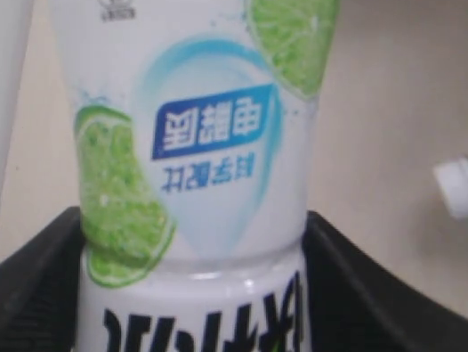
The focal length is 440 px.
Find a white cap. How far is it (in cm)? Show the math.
Location: (456, 186)
Edges: (455, 159), (455, 217)
Span in pixels = 217 - 159 = 58 px
Actual span ~ 3.1 cm
Distance from the camera = focal length * actual span / span in pixels = 440 * 3.1 / 58 = 23.5 cm
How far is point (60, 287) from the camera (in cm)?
9.3
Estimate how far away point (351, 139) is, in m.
0.284
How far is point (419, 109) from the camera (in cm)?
26.9
